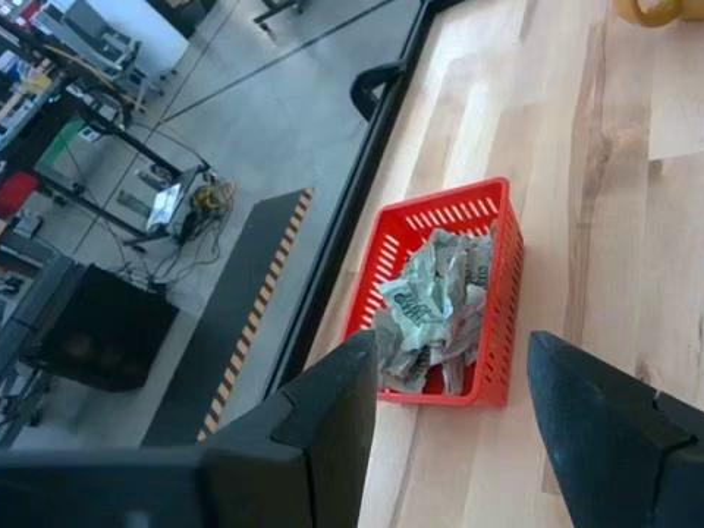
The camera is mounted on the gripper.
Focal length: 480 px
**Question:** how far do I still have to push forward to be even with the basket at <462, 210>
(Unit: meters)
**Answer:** 0.243

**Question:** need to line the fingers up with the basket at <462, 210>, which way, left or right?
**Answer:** right

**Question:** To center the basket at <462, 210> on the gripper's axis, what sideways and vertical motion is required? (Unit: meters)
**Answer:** right by 0.027; down by 0.023

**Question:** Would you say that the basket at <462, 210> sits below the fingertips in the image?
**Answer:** no

